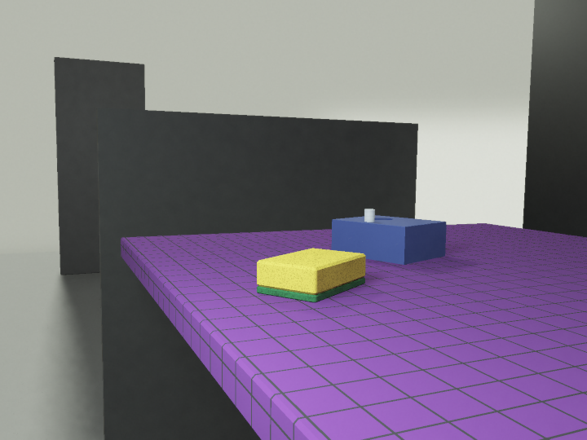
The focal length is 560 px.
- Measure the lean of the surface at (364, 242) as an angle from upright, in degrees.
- 0°
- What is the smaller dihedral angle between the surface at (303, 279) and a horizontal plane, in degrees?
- 90°
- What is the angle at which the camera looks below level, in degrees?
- 6°
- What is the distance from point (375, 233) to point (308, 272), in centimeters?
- 22 centimeters
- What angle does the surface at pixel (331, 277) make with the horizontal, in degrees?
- 90°
